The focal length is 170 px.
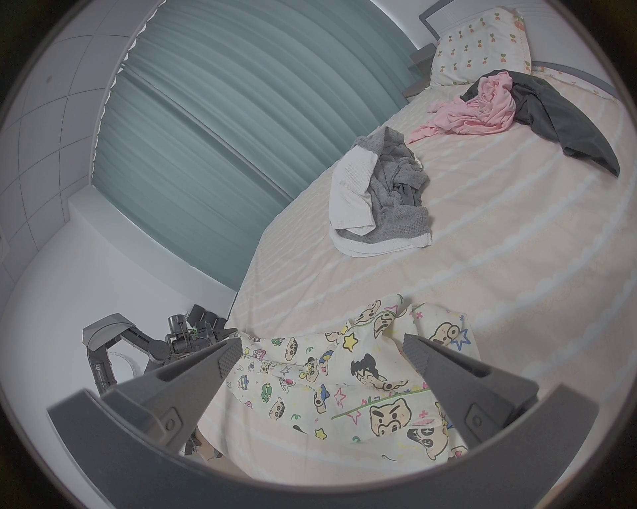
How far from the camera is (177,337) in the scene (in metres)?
0.40

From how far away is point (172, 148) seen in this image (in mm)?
1115

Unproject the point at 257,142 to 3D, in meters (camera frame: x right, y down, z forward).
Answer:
(-0.478, -0.894, 1.183)

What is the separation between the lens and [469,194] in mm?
235

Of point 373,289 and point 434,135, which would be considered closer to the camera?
point 373,289

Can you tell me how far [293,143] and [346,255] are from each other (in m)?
1.21

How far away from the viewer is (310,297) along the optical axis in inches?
16.46

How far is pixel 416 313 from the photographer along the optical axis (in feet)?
0.60

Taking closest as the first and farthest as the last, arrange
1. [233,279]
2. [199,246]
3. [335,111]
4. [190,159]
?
[335,111] < [190,159] < [199,246] < [233,279]

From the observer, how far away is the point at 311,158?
128.5 cm

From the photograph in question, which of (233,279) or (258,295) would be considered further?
(233,279)

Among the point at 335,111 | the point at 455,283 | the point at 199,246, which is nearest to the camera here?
the point at 455,283

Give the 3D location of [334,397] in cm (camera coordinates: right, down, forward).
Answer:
(2.3, 19.3, 19.1)

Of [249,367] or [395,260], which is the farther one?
[249,367]

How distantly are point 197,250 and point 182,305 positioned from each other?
716mm

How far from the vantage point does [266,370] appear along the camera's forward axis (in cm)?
34.1

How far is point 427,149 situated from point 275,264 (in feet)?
2.35

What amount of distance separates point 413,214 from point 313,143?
126.4 cm

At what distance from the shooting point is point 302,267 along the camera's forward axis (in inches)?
21.48

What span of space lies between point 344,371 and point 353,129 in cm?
149.4

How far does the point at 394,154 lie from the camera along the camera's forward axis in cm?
36.2

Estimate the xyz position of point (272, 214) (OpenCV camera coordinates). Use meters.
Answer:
(-0.438, -0.384, 1.601)

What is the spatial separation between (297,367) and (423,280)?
0.27m
